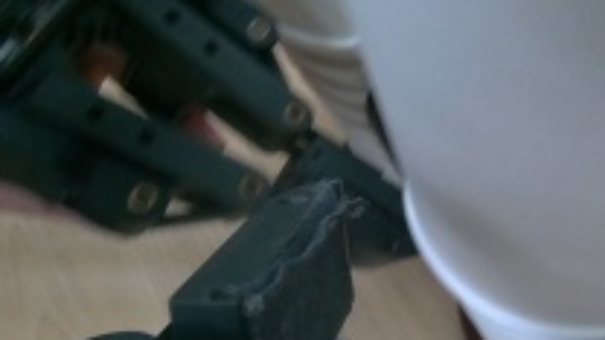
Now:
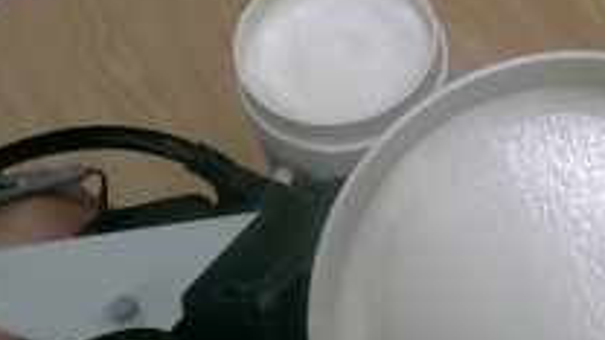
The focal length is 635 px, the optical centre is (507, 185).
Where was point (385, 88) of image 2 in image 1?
out of view
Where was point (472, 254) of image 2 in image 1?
out of view
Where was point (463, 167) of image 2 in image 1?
out of view
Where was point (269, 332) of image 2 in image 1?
on the gripper
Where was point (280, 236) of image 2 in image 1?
on the gripper
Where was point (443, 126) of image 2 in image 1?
out of view
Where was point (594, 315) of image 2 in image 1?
out of view
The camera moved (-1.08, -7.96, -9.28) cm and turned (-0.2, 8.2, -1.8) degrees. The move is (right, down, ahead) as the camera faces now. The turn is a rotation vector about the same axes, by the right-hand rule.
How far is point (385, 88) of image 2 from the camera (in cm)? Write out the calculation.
Match in image 1: out of view, so can't triangulate
Estimated depth ≈ 17.8 cm
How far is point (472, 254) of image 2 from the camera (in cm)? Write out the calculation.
Match in image 1: out of view, so can't triangulate
Estimated depth ≈ 7.8 cm
